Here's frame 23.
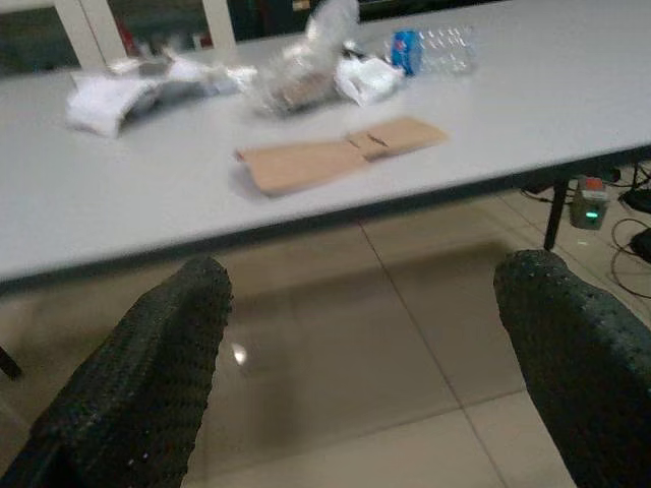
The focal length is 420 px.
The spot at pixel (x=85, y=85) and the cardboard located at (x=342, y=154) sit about 352 millimetres from each other.
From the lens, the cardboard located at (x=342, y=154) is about 329 millimetres away.
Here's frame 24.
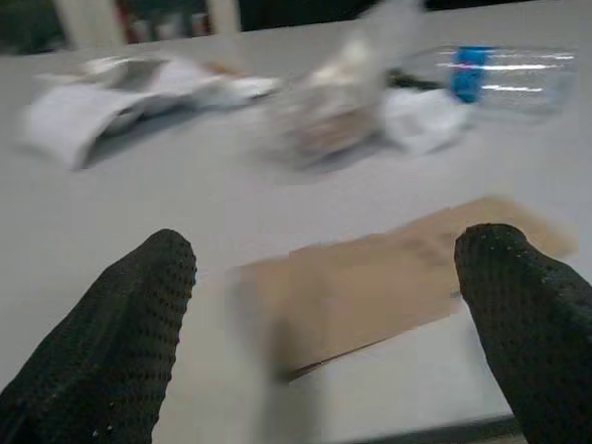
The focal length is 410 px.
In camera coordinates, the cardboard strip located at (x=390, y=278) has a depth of 199 millimetres.
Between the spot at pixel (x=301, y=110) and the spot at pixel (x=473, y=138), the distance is 144 millimetres.
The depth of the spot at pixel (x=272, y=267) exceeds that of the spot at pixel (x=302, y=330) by 33 millimetres.
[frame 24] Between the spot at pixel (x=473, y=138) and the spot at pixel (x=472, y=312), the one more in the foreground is the spot at pixel (x=472, y=312).
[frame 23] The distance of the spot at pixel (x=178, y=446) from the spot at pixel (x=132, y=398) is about 18 millimetres.
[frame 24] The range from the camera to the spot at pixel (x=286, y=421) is 149 millimetres.
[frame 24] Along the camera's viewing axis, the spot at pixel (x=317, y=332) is 175 millimetres out.
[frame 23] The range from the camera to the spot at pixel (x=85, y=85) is 485 millimetres.
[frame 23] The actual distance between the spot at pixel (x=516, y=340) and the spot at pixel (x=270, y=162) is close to 258 millimetres.
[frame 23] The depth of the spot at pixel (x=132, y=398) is 59 millimetres.
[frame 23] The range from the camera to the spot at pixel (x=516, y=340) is 92 millimetres.
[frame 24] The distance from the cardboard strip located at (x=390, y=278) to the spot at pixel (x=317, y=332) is 48 millimetres.
